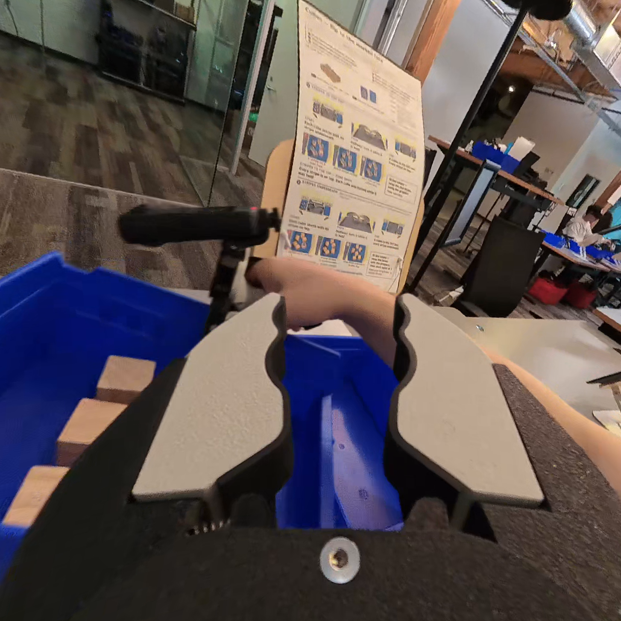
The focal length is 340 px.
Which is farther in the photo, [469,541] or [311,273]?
[311,273]

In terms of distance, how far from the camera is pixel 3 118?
2.996m

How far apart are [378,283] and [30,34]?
6.782 meters

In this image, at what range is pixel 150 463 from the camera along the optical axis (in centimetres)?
6.8

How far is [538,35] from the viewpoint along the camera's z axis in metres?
4.105

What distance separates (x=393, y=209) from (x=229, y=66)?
499.0 centimetres

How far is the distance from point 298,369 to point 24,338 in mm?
246

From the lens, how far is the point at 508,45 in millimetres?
1746

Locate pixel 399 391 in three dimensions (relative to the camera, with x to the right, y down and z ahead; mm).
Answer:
(22, 20, 83)

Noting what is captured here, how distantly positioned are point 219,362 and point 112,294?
1.015ft

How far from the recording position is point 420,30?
268.7 centimetres

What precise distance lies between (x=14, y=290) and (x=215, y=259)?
81.92 inches

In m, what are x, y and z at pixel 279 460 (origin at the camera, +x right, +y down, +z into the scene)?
(-0.006, 0.031, 0.072)

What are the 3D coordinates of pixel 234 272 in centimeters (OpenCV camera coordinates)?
(-6.3, -3.2, 30.6)

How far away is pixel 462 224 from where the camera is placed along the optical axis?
1221 millimetres

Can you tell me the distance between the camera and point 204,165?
3.909 meters

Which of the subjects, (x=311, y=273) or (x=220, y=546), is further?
(x=311, y=273)

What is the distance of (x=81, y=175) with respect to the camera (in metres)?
2.653

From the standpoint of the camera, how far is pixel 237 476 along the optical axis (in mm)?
66
